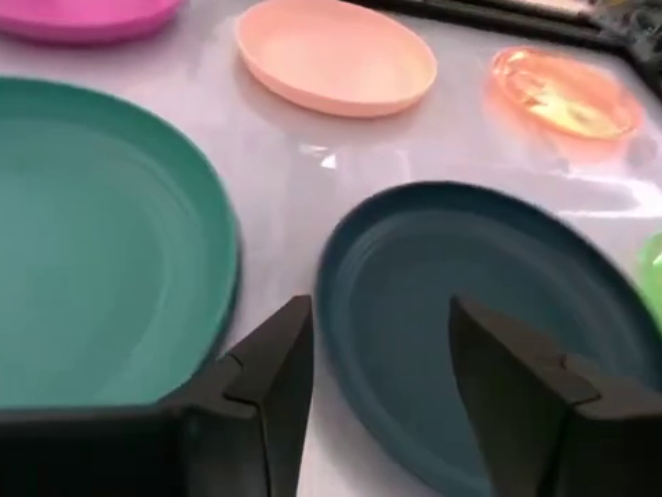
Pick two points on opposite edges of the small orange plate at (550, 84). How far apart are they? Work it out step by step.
Physical span ≈ 15.7 cm
Opposite edges: (494, 61), (636, 126)
Span in pixels = √((636 - 494)² + (126 - 61)²) = 156 px
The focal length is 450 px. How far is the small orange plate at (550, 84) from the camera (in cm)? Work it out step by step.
Distance = focal length · physical span / span in pixels = 450 · 15.7 / 156 = 45.3 cm
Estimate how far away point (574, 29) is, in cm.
57.2
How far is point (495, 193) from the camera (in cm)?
29.5
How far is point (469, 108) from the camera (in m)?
0.42
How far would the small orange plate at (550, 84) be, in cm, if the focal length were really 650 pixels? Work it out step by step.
Distance = focal length · physical span / span in pixels = 650 · 15.7 / 156 = 65.4 cm
